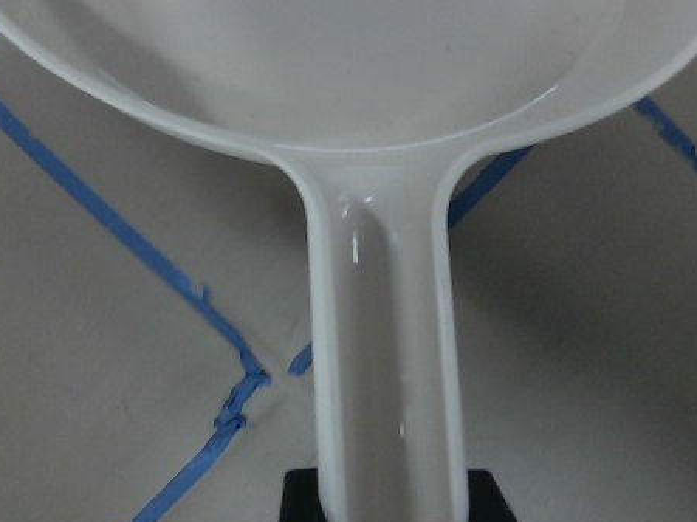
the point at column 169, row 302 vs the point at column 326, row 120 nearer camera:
point at column 326, row 120
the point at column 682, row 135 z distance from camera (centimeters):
38.6
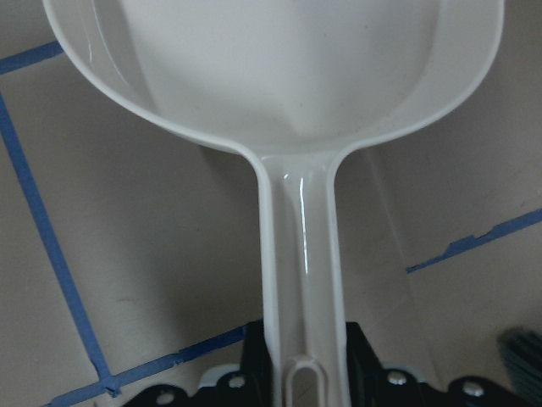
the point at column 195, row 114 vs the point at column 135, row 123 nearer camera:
point at column 195, row 114
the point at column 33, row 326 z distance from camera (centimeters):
28.4
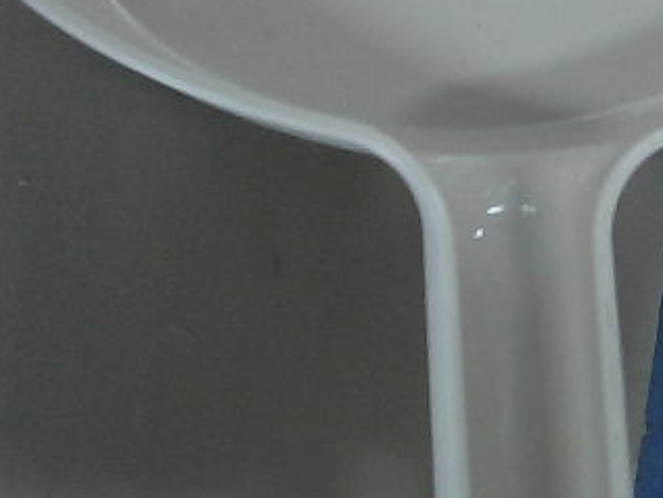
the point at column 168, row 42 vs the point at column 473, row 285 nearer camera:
point at column 473, row 285
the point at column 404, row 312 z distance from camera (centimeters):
24.3
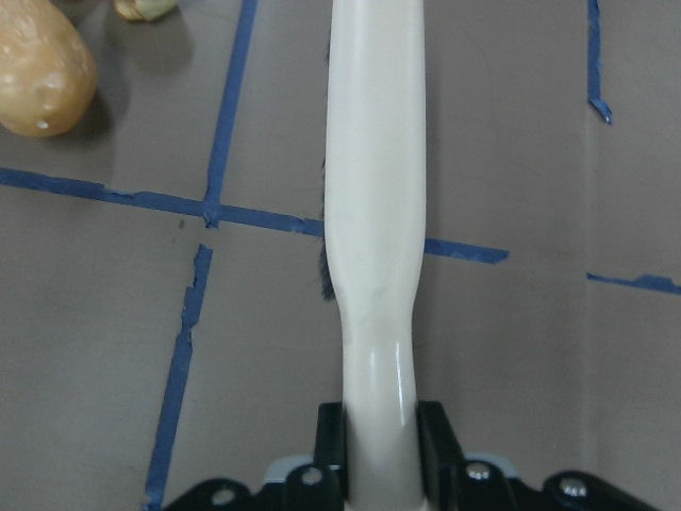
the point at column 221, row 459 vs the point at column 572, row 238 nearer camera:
point at column 221, row 459
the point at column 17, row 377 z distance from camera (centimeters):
26.3
